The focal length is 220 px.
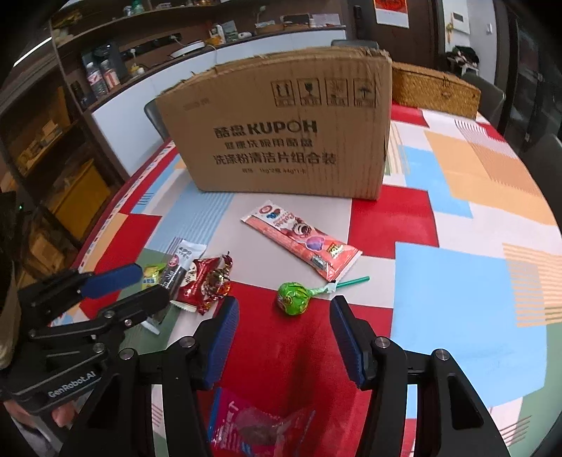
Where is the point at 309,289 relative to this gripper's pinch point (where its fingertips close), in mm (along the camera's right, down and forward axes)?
(20, 2, 46)

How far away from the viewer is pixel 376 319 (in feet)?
0.499

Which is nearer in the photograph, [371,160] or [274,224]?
[371,160]

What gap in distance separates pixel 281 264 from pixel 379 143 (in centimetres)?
13.9

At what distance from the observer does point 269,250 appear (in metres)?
0.209

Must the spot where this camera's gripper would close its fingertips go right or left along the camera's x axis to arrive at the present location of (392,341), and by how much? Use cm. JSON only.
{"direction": "right", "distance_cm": 4.2}

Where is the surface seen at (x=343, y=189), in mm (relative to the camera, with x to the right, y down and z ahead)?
(63, -55, 217)

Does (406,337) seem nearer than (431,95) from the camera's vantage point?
Yes

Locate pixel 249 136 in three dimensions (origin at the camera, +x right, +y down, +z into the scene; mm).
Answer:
(-32, -101, 188)

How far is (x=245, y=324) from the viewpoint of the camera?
170 millimetres

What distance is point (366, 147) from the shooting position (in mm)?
166

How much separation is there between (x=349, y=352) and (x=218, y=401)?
4.45 inches

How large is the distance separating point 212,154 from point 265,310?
0.566 feet

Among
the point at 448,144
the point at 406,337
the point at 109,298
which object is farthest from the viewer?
the point at 448,144

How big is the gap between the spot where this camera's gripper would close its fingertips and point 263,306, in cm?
5.4

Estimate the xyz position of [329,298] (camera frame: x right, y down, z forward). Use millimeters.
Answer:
(37, 46, 171)

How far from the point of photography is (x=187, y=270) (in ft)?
0.668

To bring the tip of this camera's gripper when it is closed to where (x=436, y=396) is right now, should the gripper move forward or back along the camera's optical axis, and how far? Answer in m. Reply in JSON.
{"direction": "back", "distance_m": 0.086}

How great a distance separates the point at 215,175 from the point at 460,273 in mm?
288

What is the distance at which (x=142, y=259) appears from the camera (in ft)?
0.774

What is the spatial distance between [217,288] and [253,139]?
142mm

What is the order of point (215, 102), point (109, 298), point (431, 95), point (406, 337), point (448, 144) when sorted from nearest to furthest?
point (406, 337), point (215, 102), point (109, 298), point (448, 144), point (431, 95)

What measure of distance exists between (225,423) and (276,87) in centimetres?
25.3

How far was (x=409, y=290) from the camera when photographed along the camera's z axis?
0.521 ft

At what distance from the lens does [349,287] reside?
0.173 m

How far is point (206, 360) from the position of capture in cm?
6.7

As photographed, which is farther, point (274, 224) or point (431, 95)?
point (431, 95)
